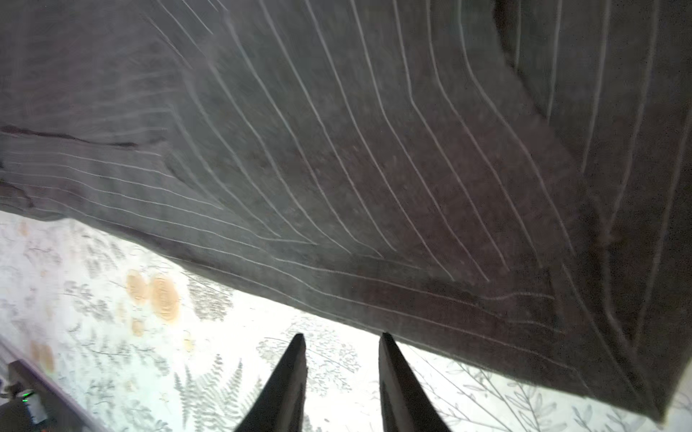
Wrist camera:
What's the range from the camera to point <260, 408> (millimetres)?
61
Checking: how far is point <581, 362> from my camera right now (millimetres)?
94
Checking: how far is point <88, 25> from point <317, 355> (millimetres)?
316
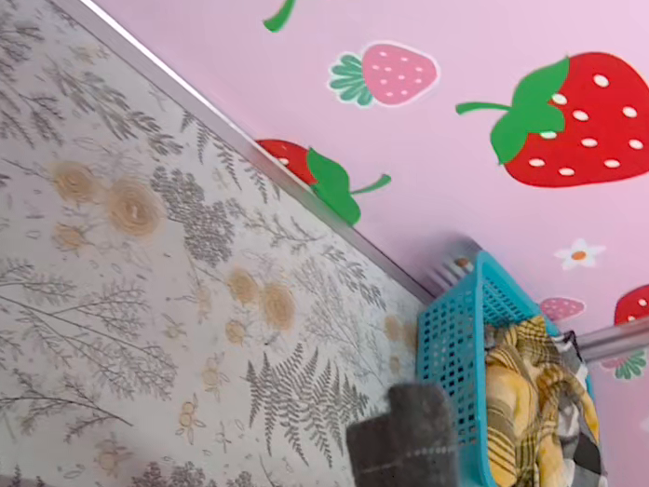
What's the range from the camera to point <199, 443> (millimetres)?
471
Checking: how far is point <556, 90> from my camera right now (millimetres)?
549
Checking: how far is point <204, 108> from point <199, 443> (millimetres)?
272
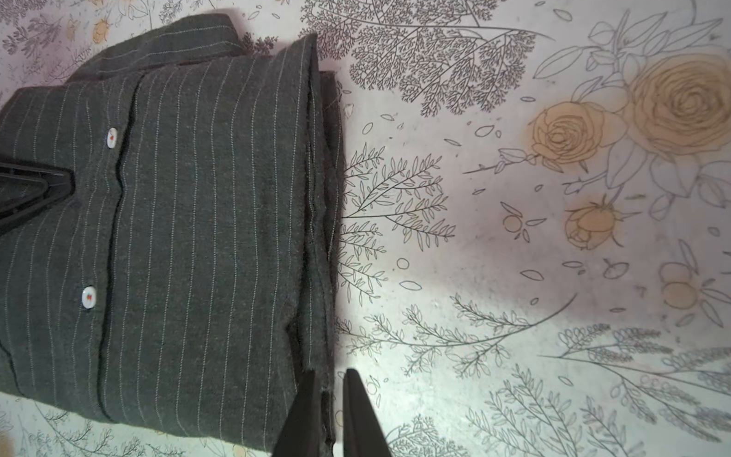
What's the range from the camera to point <409, 322> (millimetres)?
173
Checking: how far is point <602, 187> from my camera right now (millimetres)?
150
Checking: how far is point <399, 368> from point <695, 190> (millimetres)?
148
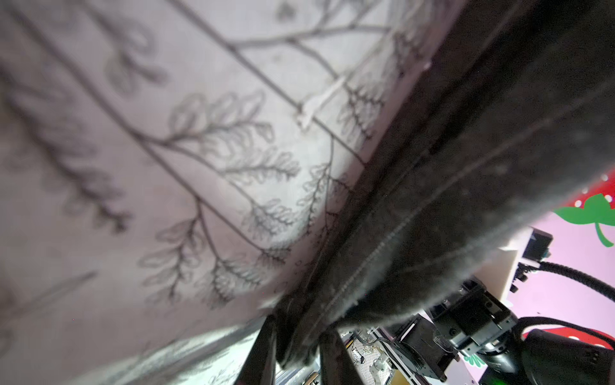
What's the range from the camera to point <135, 115> (millimetres)?
24
Checking: how far is point <394, 86> from my camera right now (millimetres)?
49
Checking: how far is point <135, 115> from point <226, 353> (millimetres)?
92
